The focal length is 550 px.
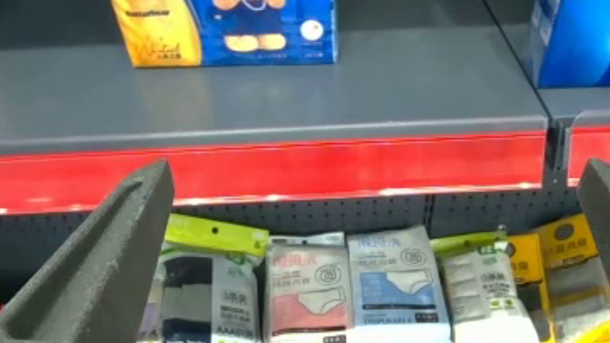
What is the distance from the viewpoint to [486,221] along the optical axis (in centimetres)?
83.3

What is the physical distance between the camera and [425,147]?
14.53 inches

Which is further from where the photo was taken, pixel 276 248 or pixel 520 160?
pixel 276 248

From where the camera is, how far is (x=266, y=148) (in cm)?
36.7

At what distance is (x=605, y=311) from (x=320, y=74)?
1.866 feet

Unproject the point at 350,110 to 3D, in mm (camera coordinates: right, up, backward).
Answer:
(33, 43, -389)

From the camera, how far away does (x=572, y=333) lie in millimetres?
735

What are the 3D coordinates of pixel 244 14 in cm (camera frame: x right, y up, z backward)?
(-4.4, 11.6, -41.1)

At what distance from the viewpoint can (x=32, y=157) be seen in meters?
0.371

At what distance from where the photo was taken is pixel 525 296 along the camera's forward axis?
0.777 meters

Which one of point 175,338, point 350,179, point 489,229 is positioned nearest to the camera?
point 350,179

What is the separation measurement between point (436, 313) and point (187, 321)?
334mm

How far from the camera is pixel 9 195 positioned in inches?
14.85

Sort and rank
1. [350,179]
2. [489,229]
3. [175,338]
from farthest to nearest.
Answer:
[489,229]
[175,338]
[350,179]

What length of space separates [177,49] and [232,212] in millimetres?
406

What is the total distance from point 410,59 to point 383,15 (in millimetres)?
83

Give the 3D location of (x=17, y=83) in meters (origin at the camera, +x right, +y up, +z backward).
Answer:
(-0.225, 0.069, -0.440)

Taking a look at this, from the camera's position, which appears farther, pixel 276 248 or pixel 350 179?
pixel 276 248

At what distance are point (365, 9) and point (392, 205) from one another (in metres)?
0.364

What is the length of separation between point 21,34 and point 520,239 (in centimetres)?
69.1

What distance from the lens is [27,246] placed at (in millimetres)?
786

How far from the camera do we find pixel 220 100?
0.406 meters

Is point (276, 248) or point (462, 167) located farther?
point (276, 248)
